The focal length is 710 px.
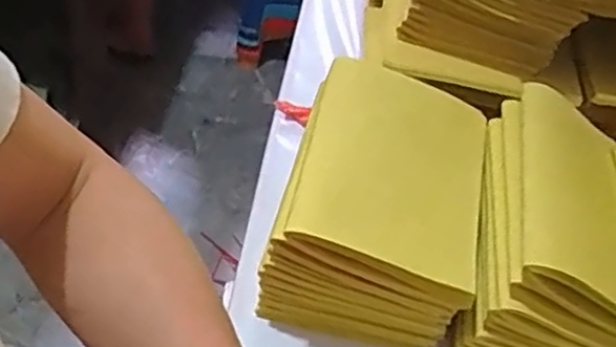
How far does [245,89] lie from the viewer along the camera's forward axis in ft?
6.788

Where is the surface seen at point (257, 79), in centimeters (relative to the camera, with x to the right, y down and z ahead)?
(-14.8, -27.8, 208.9)

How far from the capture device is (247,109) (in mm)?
1984

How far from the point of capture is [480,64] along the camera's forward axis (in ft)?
1.914

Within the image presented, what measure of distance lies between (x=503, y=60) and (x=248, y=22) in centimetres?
156.9

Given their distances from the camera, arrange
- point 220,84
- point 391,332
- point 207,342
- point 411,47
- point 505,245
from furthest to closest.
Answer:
point 220,84, point 411,47, point 391,332, point 505,245, point 207,342

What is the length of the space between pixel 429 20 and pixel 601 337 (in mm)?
279

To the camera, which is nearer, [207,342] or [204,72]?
[207,342]

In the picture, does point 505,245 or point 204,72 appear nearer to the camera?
point 505,245

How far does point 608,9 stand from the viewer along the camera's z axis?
52.2cm

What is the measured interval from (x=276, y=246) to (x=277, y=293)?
0.163 ft

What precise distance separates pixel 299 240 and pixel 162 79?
1869mm

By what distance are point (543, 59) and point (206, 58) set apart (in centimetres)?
170.5

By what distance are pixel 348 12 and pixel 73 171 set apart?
501 millimetres

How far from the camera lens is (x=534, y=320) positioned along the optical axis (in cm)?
40.6

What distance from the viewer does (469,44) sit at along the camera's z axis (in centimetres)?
57.5

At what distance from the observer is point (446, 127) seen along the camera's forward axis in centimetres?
47.9

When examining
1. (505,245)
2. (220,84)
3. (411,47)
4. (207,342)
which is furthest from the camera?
(220,84)

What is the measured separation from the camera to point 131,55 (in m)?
2.190

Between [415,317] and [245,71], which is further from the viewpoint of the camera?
[245,71]

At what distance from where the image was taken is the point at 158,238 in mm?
340

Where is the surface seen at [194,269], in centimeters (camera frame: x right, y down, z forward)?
(-5.4, 4.6, 33.9)

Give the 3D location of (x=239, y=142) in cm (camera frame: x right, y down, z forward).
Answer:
(-18.3, -8.4, 190.2)
